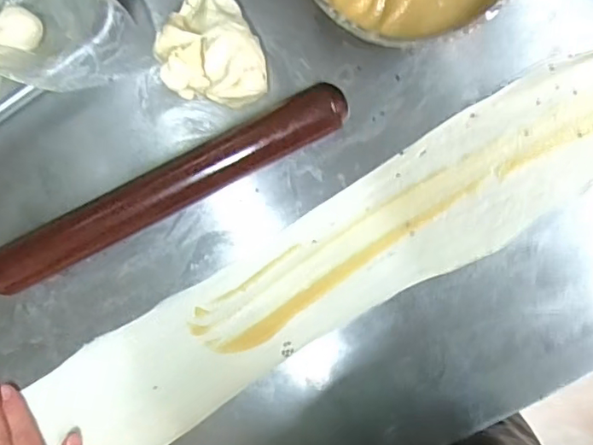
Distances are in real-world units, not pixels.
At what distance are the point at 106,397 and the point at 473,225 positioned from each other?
34.9 cm

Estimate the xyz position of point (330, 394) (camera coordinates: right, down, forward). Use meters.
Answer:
(0.030, 0.148, 0.469)

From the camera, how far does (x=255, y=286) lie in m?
0.480

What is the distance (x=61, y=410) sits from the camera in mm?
501

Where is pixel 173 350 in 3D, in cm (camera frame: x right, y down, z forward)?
(-10.4, 11.1, 48.5)

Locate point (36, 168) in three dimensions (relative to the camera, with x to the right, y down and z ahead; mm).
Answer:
(-225, -44, 525)

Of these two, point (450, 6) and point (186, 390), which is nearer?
point (450, 6)

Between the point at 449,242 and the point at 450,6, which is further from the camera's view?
the point at 449,242

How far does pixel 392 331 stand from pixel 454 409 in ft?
0.282

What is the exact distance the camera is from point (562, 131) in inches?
17.68

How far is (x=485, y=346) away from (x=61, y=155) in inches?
15.97

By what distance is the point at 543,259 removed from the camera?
448 millimetres

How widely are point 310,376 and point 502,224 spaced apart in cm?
20.7

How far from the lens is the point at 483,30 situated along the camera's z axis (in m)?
0.477

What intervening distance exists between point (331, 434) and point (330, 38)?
13.27 inches

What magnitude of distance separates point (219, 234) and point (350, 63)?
179 millimetres

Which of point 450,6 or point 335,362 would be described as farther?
point 335,362

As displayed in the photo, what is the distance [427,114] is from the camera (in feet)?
1.532

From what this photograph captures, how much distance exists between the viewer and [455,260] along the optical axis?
0.456 m

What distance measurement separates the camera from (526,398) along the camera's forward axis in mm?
448

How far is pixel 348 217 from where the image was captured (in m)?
0.470
